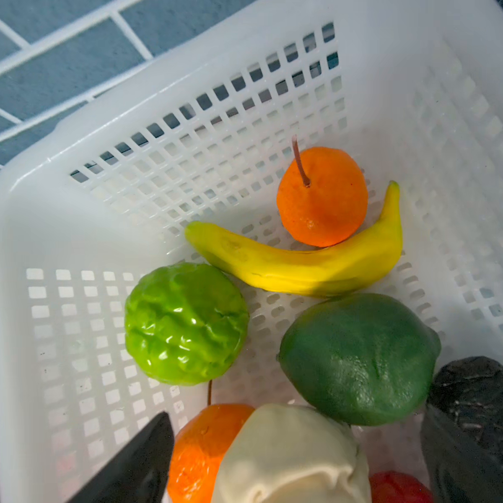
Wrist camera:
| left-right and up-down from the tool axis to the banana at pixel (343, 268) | right: 3.4 cm, up: 0.3 cm |
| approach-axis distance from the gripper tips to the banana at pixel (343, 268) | 9.6 cm |
